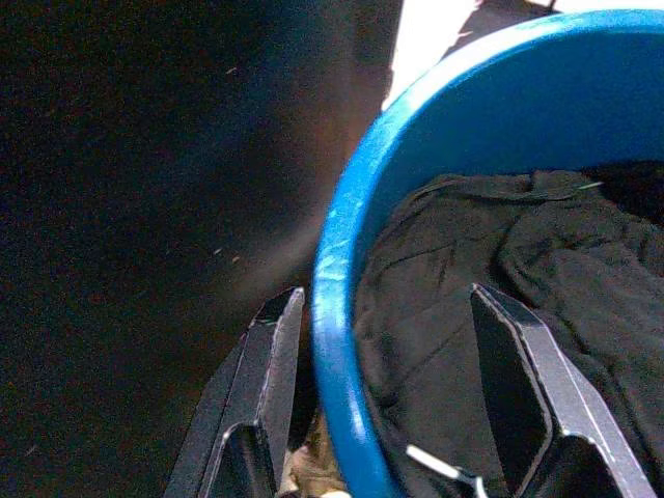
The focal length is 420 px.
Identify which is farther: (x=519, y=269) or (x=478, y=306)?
(x=519, y=269)

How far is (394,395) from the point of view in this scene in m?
0.184

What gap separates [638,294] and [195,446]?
10.36 inches

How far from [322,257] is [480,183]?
0.505 ft

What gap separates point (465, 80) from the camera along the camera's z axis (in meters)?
0.214

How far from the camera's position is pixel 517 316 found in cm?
9.1

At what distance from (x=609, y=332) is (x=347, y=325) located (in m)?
0.151

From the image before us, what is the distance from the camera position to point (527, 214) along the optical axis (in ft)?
0.895

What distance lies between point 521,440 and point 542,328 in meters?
0.023

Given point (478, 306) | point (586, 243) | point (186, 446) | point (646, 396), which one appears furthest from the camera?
point (586, 243)

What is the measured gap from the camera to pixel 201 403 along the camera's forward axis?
0.073 metres

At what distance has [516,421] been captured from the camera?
8.0 cm

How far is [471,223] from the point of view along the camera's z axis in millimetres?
268

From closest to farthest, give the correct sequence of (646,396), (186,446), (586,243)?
(186,446) < (646,396) < (586,243)

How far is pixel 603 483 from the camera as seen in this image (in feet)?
0.212

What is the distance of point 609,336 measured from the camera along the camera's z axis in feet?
0.706

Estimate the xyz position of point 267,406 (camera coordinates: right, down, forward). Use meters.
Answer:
(-0.012, 0.028, 0.074)

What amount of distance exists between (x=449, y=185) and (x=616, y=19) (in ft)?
0.403

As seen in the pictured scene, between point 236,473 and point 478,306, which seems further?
point 478,306

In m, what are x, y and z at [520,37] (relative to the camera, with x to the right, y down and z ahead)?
(0.098, -0.112, 0.220)

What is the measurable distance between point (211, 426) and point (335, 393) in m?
0.083

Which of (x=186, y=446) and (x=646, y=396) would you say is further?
(x=646, y=396)

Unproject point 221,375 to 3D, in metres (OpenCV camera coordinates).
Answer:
(-0.021, 0.023, 0.078)
